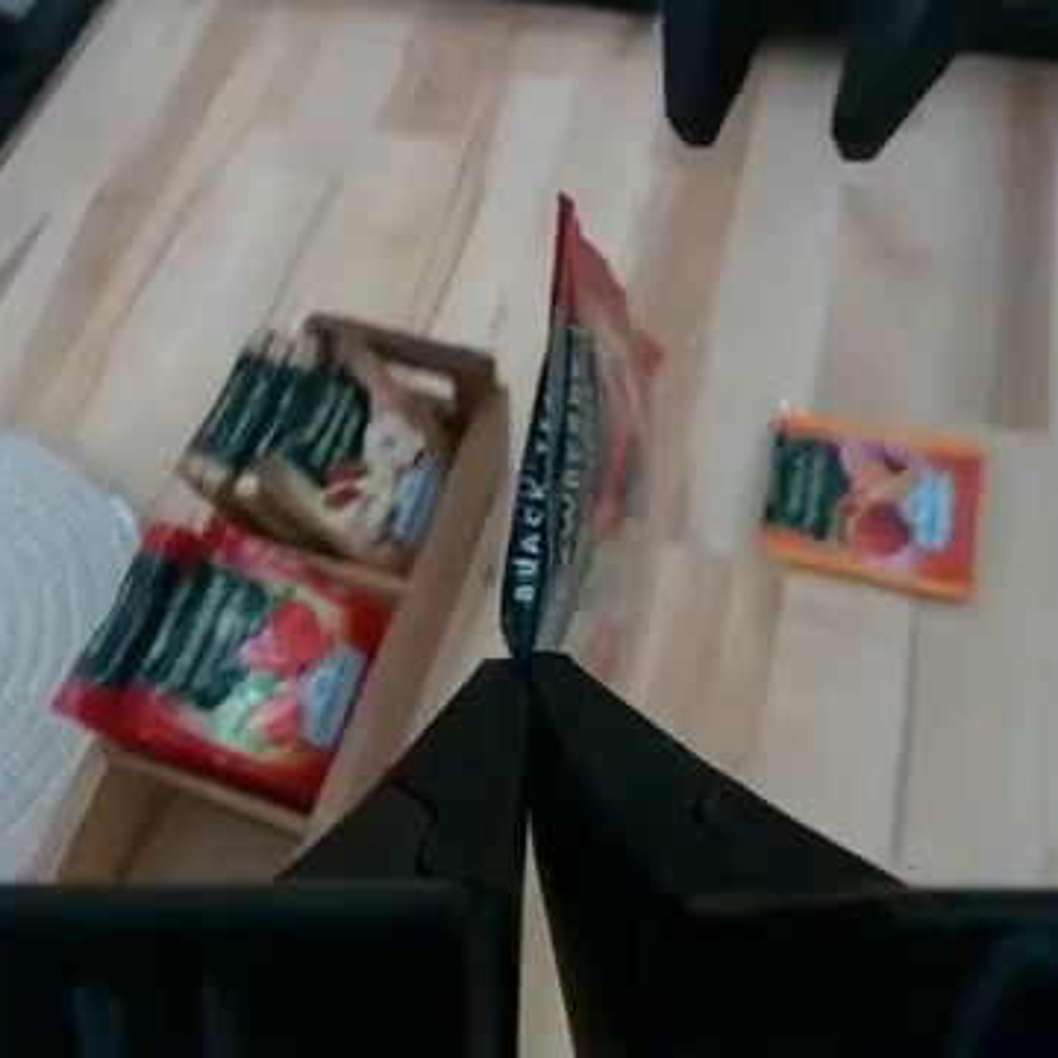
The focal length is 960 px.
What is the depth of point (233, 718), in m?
0.28
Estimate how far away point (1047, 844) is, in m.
0.29
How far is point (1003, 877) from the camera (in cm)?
28.9
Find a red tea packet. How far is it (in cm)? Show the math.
Pixel: (218, 674)
Edges: (178, 764), (284, 551)
Size in pixels = √((284 - 178)² + (764 - 551)²) = 238 px
Actual size ≈ 7.0 cm
Depth = focal length · actual size / size in pixels = 960 · 7.0 / 238 = 28.2 cm
